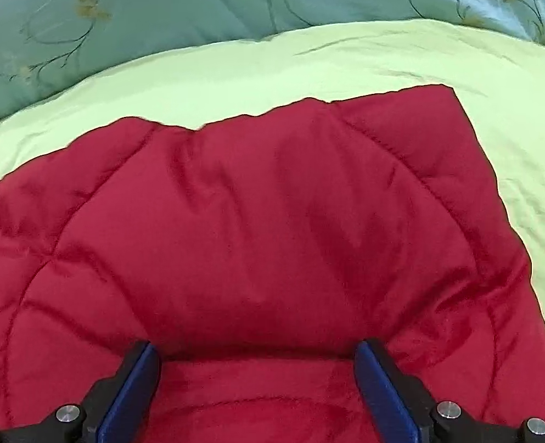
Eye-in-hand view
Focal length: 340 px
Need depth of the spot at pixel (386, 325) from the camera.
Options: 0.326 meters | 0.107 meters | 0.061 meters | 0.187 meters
0.107 meters
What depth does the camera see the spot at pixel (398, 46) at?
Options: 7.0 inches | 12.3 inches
12.3 inches
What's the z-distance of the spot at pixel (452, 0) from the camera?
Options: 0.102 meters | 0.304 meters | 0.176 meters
0.304 meters
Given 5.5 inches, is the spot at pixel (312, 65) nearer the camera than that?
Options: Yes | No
No
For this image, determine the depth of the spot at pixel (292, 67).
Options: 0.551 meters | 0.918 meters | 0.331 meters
0.331 meters
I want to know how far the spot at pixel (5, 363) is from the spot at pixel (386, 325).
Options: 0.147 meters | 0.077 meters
0.147 meters
